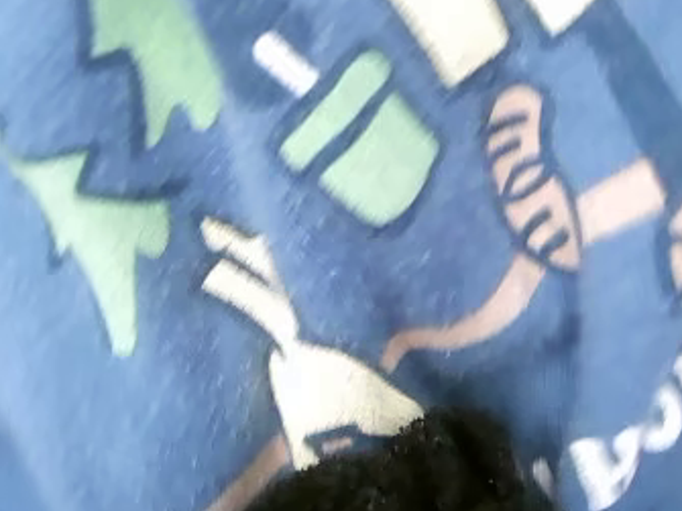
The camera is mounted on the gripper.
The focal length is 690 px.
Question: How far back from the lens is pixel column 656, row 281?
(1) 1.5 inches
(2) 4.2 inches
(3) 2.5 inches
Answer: 2

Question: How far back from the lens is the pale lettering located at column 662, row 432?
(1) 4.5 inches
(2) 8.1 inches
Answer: 1

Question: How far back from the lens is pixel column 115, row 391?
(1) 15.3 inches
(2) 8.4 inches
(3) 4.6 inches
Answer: 3

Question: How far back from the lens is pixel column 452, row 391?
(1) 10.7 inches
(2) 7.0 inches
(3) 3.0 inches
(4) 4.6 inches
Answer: 4

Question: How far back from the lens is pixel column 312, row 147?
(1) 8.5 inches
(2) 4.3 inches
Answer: 2

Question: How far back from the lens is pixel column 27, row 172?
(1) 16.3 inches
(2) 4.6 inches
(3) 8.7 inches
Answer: 2

